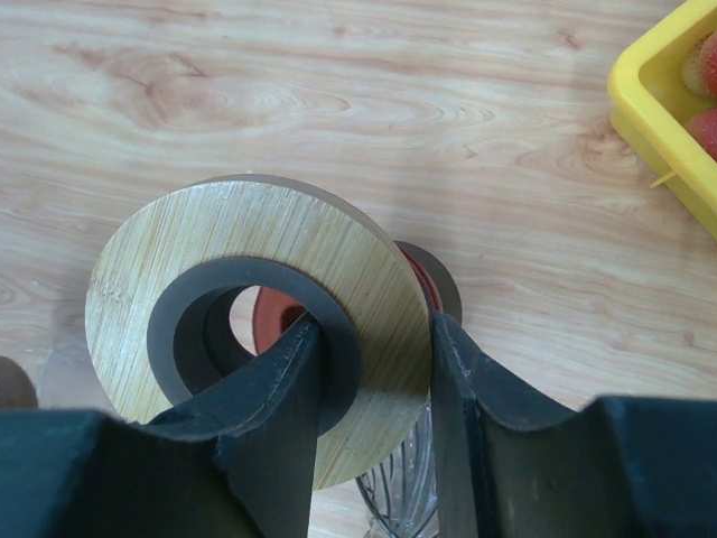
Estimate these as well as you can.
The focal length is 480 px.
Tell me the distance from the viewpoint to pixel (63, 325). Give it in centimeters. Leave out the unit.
35.2
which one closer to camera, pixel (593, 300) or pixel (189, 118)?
pixel (593, 300)
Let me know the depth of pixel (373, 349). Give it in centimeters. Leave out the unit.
12.9
